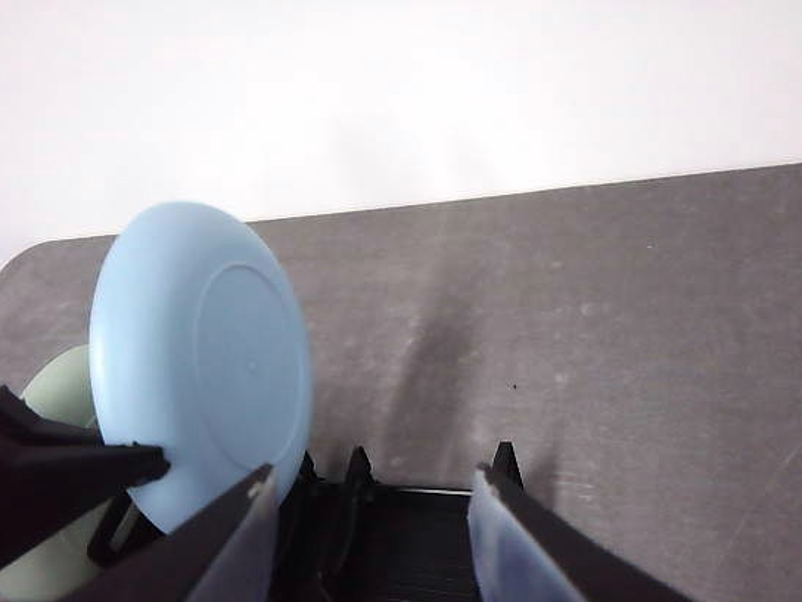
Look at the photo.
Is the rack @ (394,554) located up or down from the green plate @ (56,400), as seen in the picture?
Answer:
down
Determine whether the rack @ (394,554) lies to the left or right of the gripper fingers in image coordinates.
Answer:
right
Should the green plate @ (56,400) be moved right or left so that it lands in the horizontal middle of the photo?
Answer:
right
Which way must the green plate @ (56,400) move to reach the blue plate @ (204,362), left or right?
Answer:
right
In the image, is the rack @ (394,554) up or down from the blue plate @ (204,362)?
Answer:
down
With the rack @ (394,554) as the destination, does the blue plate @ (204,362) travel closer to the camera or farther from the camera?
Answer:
farther
